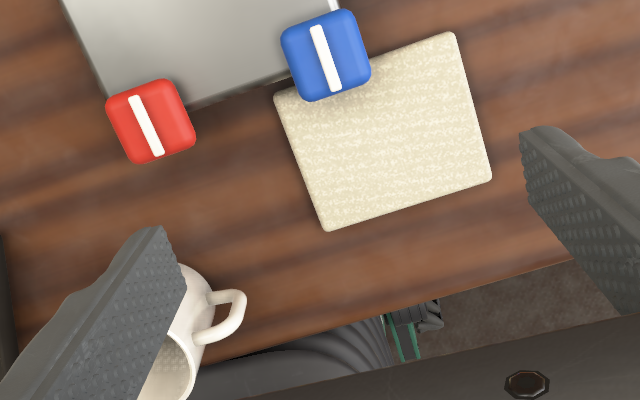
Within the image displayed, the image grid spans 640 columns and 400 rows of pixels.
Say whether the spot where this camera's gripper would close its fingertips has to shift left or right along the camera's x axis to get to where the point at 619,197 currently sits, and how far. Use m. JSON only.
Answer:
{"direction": "right", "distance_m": 0.053}

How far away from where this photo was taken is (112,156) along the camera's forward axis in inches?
18.66

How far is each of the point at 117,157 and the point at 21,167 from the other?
79mm

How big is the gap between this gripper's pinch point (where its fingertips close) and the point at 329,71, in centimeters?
22.3

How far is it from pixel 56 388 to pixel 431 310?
1.172 m

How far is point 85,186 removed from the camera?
0.484m

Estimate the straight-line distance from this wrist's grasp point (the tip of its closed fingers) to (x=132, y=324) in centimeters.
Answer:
7.0

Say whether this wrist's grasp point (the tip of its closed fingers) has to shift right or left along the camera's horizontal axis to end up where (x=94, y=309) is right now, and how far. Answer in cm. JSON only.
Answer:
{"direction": "left", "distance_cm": 6.1}

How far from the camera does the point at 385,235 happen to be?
1.622 ft

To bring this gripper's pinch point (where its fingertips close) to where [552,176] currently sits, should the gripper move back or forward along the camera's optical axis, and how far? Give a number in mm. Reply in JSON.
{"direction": "back", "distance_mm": 39}

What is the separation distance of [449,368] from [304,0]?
1.177 ft

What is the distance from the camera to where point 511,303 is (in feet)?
4.461

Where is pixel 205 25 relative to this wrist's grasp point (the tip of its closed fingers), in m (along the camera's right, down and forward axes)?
(-0.084, -0.122, 0.217)

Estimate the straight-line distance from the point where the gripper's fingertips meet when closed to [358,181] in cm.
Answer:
28.1

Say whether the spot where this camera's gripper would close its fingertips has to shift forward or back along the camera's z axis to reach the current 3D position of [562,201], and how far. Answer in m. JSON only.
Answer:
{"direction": "back", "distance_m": 0.042}

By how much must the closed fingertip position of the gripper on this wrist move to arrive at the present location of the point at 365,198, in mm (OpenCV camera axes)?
(28, -6, 284)

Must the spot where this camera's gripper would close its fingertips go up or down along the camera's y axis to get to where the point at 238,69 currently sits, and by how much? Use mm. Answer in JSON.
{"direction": "up", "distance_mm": 94}

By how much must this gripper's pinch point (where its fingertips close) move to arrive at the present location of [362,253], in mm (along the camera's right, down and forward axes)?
(28, 40, 315)

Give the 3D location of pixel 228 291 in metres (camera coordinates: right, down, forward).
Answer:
(-0.074, 0.074, 0.485)

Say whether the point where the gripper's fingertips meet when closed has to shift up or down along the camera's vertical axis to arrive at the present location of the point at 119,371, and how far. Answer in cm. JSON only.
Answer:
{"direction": "down", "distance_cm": 3.5}
